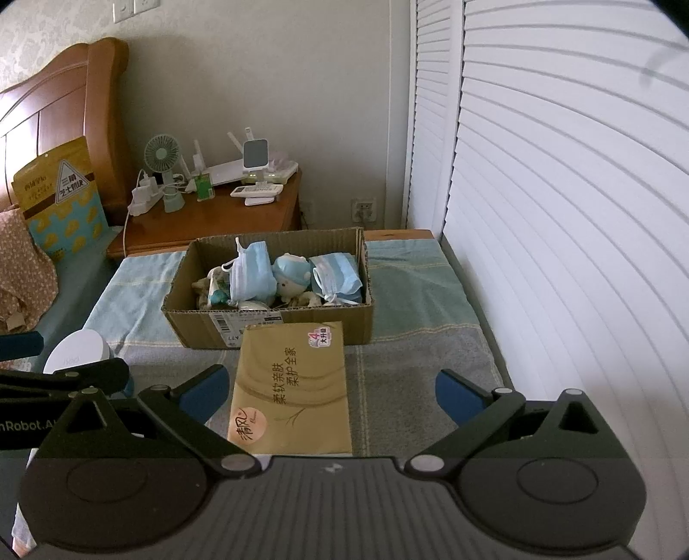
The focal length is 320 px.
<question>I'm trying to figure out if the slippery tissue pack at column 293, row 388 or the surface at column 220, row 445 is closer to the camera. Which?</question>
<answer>The surface at column 220, row 445 is closer to the camera.</answer>
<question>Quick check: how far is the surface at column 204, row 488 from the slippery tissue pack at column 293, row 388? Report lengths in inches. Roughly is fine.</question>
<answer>~8 in</answer>
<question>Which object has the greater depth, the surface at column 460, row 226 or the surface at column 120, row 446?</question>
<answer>The surface at column 460, row 226 is more distant.</answer>
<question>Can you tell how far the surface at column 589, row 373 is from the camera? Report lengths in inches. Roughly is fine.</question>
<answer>7 in or so.</answer>
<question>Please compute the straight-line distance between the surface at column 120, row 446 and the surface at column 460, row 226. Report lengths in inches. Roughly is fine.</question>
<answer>approx 20 in</answer>
